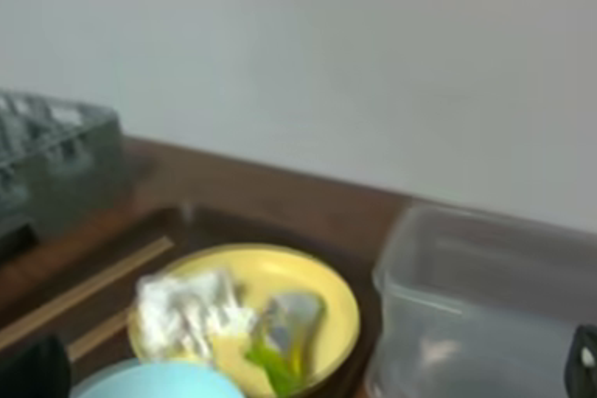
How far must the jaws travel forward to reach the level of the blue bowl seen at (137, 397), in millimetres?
The forward offset of the blue bowl seen at (137, 397) from the gripper's fingertips along the gripper's axis is 169 mm.

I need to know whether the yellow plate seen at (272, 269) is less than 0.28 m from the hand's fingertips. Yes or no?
No.

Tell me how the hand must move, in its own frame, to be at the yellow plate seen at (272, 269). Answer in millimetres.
Using the gripper's own axes, the move from the fingertips to the yellow plate seen at (272, 269) is 36 mm to the left, 203 mm down and 339 mm forward.

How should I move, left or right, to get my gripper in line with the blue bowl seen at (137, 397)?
To reach the blue bowl seen at (137, 397), the hand has to go left.

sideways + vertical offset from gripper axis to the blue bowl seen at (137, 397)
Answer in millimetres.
In gripper coordinates, pointing the fingers straight at the blue bowl seen at (137, 397) calls for a shift of 112 mm to the left and 189 mm down.

